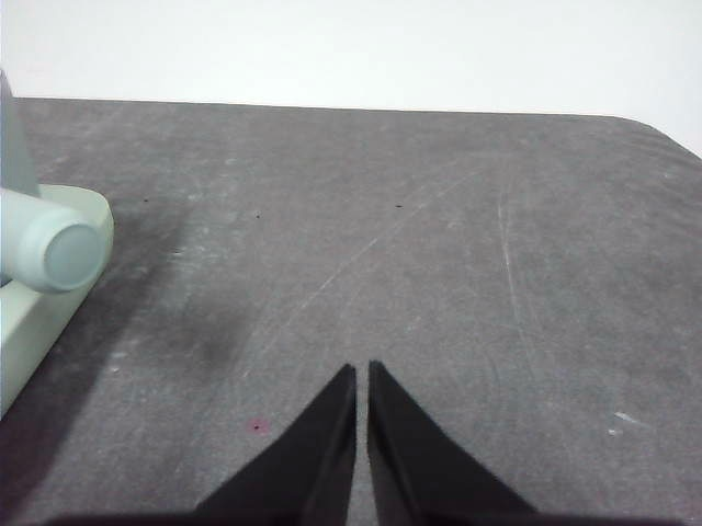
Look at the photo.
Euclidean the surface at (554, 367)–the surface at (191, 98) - 58.3 cm
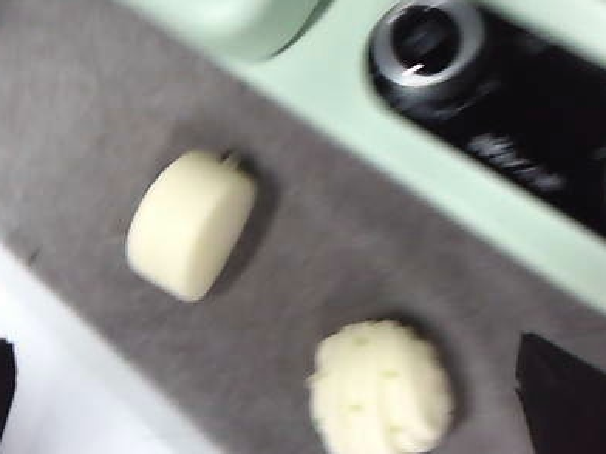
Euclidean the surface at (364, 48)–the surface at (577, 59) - 7.2 cm
